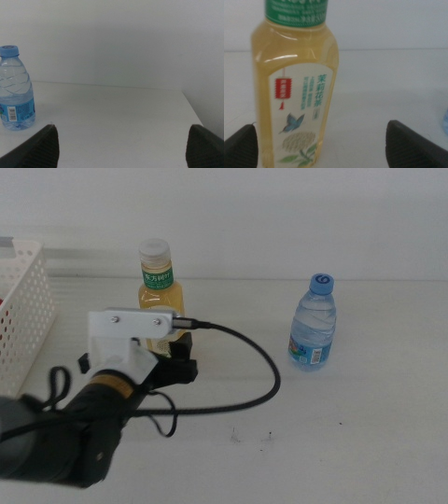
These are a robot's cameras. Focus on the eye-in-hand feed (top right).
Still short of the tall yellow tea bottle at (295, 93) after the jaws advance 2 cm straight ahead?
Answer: Yes.
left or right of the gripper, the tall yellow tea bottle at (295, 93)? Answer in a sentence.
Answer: The answer is left.
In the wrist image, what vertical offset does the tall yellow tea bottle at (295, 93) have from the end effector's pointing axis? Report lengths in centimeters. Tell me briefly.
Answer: Target offset 1.2 cm up.
